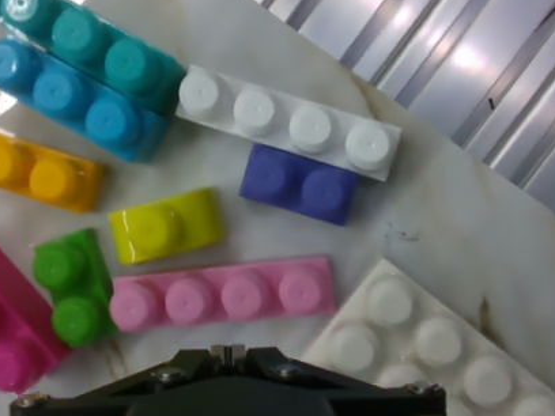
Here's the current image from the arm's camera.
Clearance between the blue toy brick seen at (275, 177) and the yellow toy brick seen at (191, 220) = 16 mm
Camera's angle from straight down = 3°
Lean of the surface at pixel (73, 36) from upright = 83°
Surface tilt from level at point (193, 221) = 32°
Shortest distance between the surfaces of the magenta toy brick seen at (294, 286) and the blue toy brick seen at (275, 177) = 21 mm
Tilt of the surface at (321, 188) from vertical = 77°
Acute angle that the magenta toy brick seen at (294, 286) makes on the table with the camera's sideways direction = 6°
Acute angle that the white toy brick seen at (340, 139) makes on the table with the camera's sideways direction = 18°
